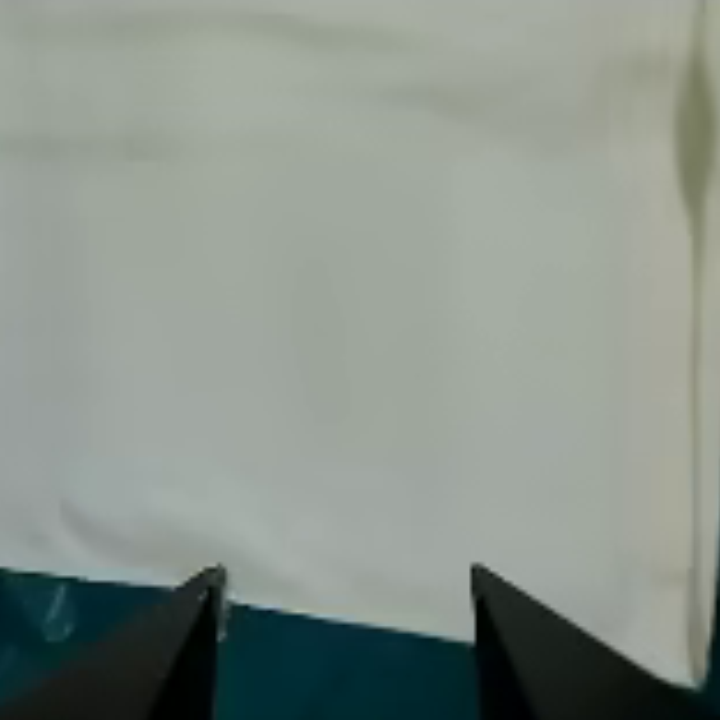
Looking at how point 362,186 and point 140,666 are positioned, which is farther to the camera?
point 362,186

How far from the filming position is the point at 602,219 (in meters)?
0.291

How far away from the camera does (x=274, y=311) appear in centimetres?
33.2

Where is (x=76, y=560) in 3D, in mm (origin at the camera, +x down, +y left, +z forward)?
(75, 107, 387)

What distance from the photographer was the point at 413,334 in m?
0.317

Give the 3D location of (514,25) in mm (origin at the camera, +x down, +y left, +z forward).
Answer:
(-88, -40, 291)

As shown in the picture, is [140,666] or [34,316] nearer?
[140,666]

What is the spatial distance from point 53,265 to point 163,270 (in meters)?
0.044

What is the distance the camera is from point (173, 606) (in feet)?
0.480

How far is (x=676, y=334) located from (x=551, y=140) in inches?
2.43

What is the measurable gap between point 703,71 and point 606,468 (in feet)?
0.351

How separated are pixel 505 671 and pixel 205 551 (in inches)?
9.39

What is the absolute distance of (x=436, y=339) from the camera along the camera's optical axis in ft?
1.032

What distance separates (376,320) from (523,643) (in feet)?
0.635

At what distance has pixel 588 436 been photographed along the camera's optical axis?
11.98 inches

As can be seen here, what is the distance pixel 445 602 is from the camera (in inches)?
13.21

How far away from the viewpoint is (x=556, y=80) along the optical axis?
0.289 m

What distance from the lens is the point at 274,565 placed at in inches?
13.97

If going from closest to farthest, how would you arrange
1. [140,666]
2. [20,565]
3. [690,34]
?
[140,666] → [690,34] → [20,565]

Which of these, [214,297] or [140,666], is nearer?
[140,666]

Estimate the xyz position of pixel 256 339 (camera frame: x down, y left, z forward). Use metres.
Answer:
(-0.007, 0.033, 0.336)

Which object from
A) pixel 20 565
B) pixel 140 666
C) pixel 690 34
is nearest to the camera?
pixel 140 666

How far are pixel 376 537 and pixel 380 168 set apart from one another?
115mm
